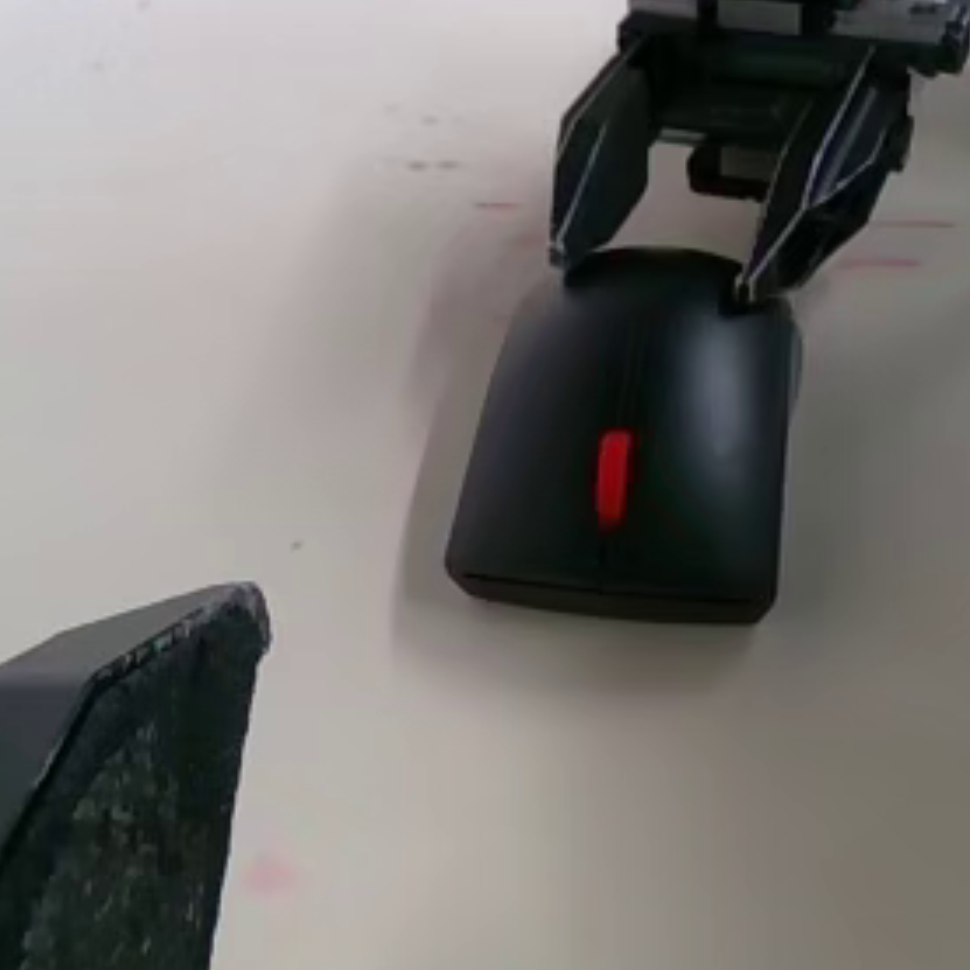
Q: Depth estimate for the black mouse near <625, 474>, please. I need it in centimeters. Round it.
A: about 25 cm
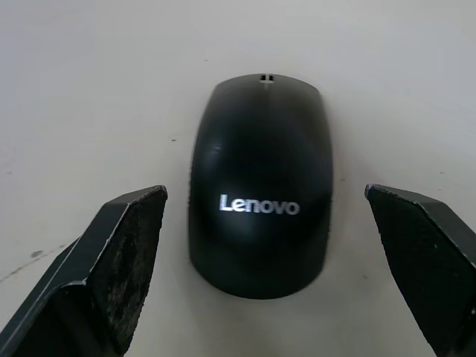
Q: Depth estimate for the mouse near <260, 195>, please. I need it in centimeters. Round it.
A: about 10 cm
